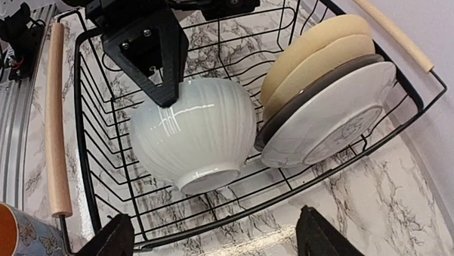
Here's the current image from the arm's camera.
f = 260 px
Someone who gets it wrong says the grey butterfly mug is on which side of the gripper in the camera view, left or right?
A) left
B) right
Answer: B) right
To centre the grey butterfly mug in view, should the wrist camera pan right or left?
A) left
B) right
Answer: A) left
